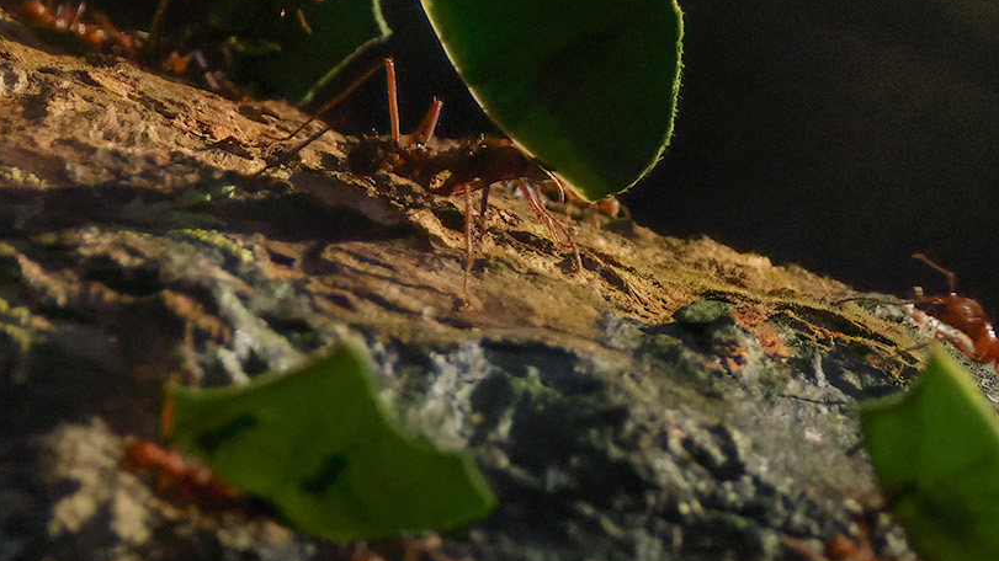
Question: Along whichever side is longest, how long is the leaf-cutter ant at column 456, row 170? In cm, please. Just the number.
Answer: 1.1

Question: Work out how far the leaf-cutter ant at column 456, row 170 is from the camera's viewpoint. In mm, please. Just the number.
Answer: 48

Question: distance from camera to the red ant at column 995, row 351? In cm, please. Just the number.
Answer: 5.4

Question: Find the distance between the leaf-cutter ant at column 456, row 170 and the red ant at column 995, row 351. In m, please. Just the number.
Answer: 0.025

